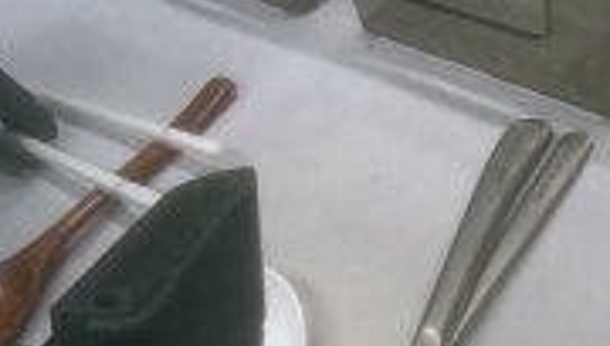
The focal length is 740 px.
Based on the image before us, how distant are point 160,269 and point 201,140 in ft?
0.867

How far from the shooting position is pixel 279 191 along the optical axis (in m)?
0.306

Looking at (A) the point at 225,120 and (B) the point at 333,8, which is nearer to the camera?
(A) the point at 225,120

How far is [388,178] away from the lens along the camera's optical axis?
29.1 cm

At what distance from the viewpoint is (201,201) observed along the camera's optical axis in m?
0.092

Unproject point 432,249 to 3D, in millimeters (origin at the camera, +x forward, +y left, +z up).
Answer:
(260, -46, -27)

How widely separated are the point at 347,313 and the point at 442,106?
0.337 ft

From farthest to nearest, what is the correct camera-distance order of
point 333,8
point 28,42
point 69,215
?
point 28,42, point 333,8, point 69,215

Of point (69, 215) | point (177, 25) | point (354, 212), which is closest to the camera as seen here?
point (354, 212)

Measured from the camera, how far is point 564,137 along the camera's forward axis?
0.890ft

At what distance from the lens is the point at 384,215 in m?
0.279

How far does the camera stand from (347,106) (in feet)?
1.078

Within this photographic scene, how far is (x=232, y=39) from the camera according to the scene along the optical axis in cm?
39.3

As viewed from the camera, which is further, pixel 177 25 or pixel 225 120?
pixel 177 25

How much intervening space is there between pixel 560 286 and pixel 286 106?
6.20 inches

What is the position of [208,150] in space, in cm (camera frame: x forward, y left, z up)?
(33.4, 4.0, 1.0)

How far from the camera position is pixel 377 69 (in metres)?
0.339

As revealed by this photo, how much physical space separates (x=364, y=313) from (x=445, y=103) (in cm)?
10.4

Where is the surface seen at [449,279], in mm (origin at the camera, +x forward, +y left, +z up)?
(237, -47, -35)

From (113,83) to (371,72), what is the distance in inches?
5.47

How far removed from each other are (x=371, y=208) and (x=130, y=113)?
0.148 metres

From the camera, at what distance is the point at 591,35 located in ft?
0.812

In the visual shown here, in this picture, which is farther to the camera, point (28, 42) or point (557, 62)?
point (28, 42)
